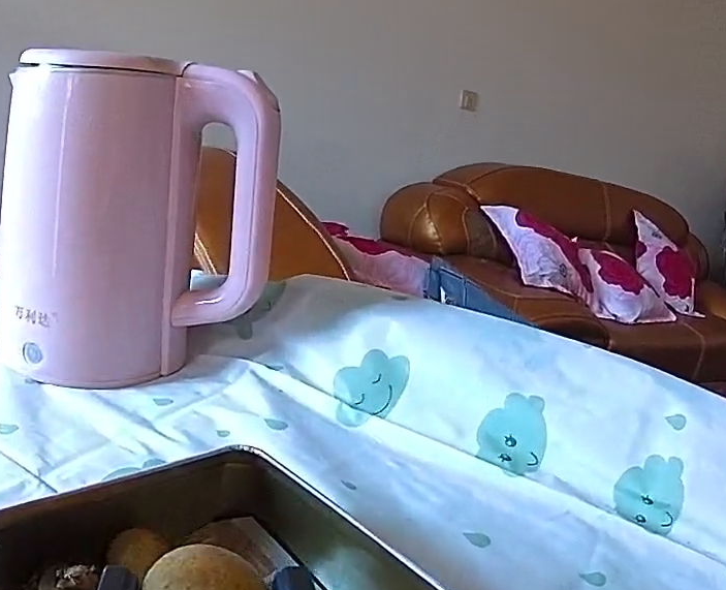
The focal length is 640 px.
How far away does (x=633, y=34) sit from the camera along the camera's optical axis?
3.144 meters

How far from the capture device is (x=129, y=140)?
0.355m

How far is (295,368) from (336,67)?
7.266ft

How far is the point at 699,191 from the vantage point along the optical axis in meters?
3.673

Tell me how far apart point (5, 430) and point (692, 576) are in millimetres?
391

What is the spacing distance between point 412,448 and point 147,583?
0.280m

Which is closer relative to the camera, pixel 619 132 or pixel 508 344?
pixel 508 344

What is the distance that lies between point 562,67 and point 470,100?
0.631 metres

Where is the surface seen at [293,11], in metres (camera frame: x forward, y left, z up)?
(2.287, 0.204, 1.103)

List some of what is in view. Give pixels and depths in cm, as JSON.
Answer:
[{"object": "tan fruit", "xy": [138, 544], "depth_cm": 21.2}, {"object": "tray", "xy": [409, 578], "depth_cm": 19.6}]

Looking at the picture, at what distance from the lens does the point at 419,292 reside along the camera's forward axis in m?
1.482

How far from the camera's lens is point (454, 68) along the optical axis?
2675 mm

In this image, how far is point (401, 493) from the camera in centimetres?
32.0

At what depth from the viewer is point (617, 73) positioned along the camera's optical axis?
3142mm

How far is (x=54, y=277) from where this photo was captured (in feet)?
1.190

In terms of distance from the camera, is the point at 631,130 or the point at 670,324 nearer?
the point at 670,324

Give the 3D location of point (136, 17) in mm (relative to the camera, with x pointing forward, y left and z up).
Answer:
(2016, 727, 1025)

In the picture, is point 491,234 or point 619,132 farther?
point 619,132
